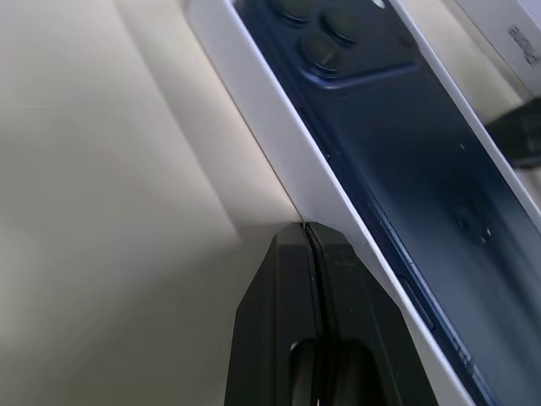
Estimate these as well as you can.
the depth at the surface at [106, 85]?
A: 0.163m B: 0.096m
Answer:
B
the depth at the surface at [181, 33]?
A: 0.234m B: 0.114m C: 0.980m D: 0.479m
Answer:
B
the depth at the surface at [130, 175]?
A: 0.179m B: 0.090m
Answer:
B
the depth at the surface at [442, 324]?
A: 0.089m B: 0.048m
Answer:
A
